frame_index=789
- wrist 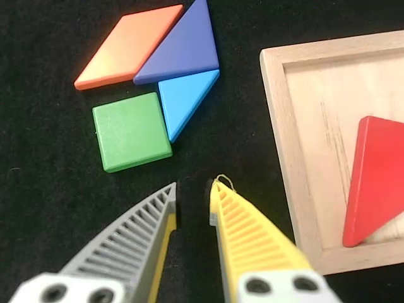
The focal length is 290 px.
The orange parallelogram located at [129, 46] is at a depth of 15.5 centimetres.
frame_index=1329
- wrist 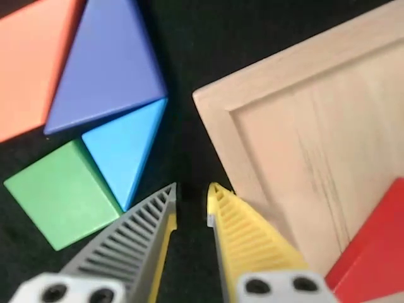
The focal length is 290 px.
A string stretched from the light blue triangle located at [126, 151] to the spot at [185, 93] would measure 3.1 centimetres.
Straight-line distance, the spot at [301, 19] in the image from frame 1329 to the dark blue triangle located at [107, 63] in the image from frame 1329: 6.6 centimetres.
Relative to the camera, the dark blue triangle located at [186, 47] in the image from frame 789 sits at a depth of 15.4 centimetres.
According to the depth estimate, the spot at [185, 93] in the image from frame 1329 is 10.5 centimetres from the camera.
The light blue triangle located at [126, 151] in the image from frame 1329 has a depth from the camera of 10.7 centimetres.
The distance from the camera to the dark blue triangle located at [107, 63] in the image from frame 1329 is 9.7 centimetres.
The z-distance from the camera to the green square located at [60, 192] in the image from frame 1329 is 11.2 centimetres.
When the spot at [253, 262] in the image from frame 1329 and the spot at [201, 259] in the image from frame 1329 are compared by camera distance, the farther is the spot at [201, 259] in the image from frame 1329.
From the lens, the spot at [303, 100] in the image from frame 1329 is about 10.0 centimetres away.
